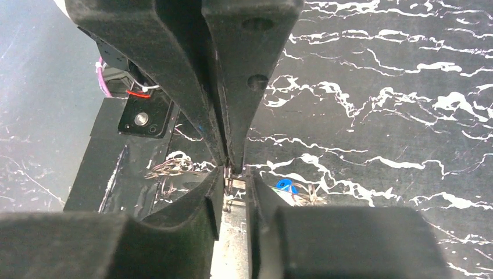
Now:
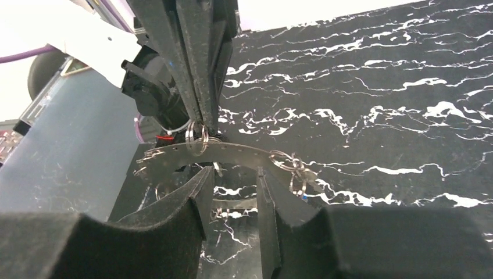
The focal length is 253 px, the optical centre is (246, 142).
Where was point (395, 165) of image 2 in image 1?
[398, 158]
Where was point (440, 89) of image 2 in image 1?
[454, 77]
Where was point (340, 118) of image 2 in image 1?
[347, 96]
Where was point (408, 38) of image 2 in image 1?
[429, 8]
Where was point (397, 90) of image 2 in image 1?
[410, 72]
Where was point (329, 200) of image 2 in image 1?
[328, 189]
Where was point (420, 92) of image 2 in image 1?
[433, 77]
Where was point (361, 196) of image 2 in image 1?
[362, 187]
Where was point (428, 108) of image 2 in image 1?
[439, 98]
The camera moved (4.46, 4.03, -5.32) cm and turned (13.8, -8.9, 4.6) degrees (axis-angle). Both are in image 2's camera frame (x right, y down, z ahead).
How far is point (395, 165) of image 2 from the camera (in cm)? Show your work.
Match in image 1: (398, 158)
Lens distortion: small
Without the rotation = (398, 158) rotated by (-13.8, 8.9, -4.6) degrees = (470, 211)
Disparity in x = 470 - 395 = 75 px
Pixels from centre = 470 - 246 = 224 px
Depth = (focal length × move right - pixels from centre × move ahead) / disparity = (253 × 4.46 - 224 × (-5.32)) / 75 = (1128.38 - (-1191.68)) / 75 = 2320.06 / 75 = 30.9 cm
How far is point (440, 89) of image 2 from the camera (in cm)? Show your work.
Match in image 1: (454, 77)
Lens distortion: small
Without the rotation = (454, 77) rotated by (-13.8, 8.9, -4.6) degrees = (514, 115)
Disparity in x = 514 - 440 = 74 px
Pixels from centre = 514 - 246 = 268 px
Depth = (focal length × move right - pixels from centre × move ahead) / disparity = (253 × 4.46 - 268 × (-5.32)) / 74 = (1128.38 - (-1425.76)) / 74 = 2554.14 / 74 = 34.5 cm
